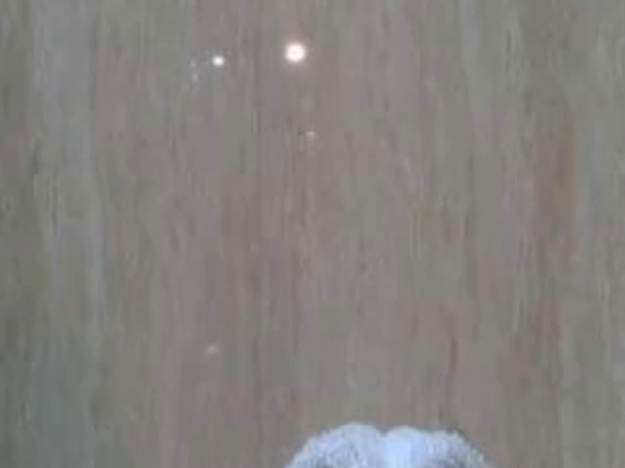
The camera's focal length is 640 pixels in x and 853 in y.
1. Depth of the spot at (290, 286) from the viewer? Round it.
38 cm.
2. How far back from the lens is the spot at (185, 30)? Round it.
40 cm.
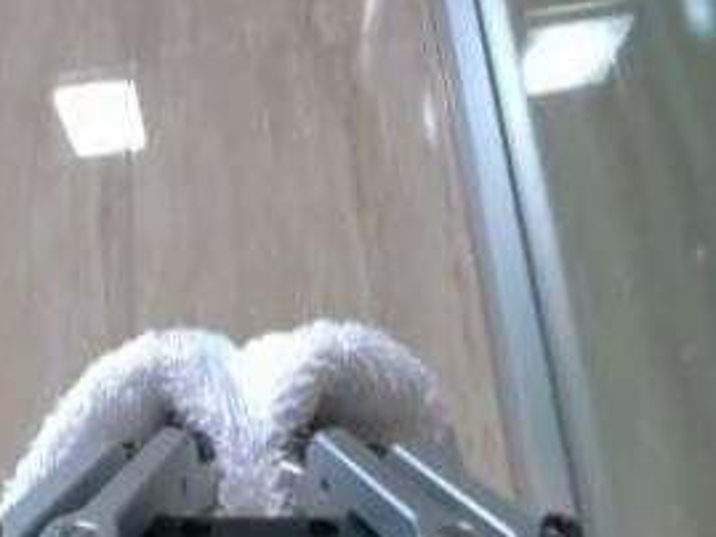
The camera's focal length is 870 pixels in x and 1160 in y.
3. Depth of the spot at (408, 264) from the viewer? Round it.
67 cm.
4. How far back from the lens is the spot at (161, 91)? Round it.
70 cm.
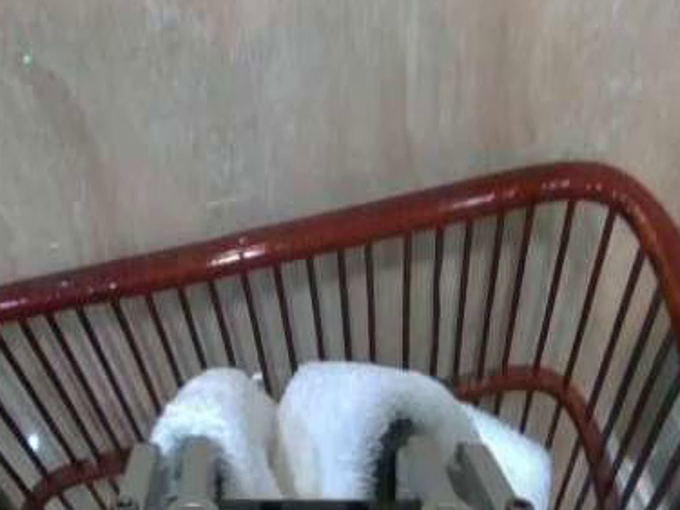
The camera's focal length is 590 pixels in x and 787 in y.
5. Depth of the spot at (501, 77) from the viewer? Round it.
30 cm.
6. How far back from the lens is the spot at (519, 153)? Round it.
32 cm.
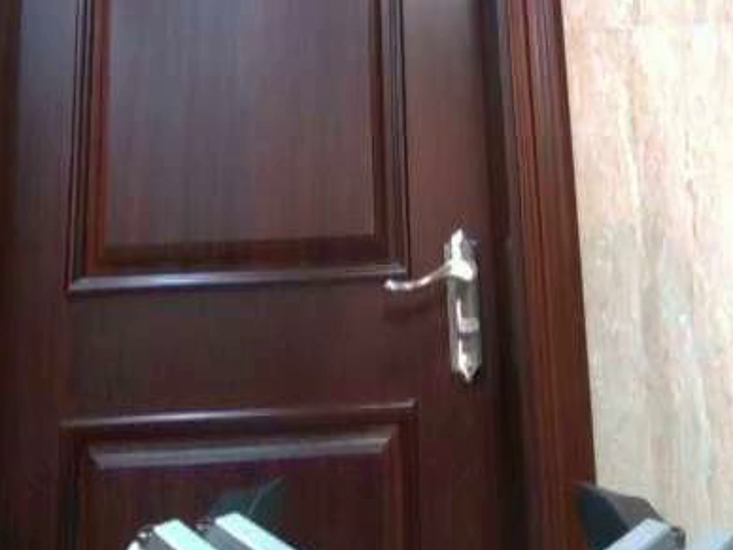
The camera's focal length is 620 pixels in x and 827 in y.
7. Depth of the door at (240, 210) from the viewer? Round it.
83 cm.
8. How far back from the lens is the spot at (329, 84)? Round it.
86 cm.
